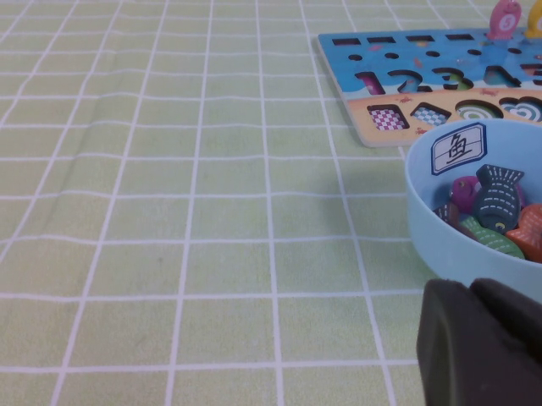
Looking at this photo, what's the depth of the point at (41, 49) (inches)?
21.1 inches.
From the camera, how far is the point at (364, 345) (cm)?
26.9 centimetres.
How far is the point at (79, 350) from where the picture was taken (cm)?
26.4 centimetres.
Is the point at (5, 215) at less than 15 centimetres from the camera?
No.
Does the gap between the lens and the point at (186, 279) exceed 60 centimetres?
No.
